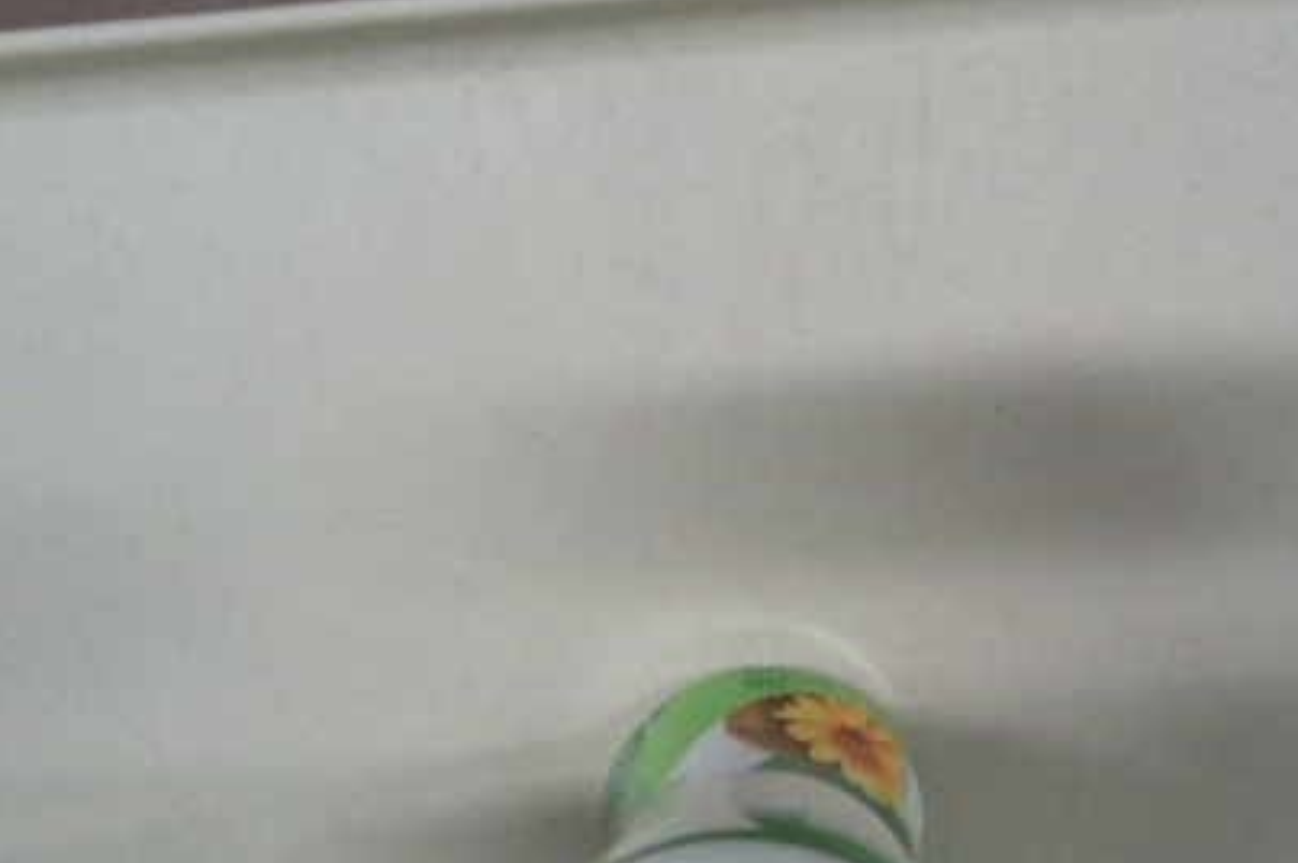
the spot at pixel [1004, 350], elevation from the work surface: 0 cm
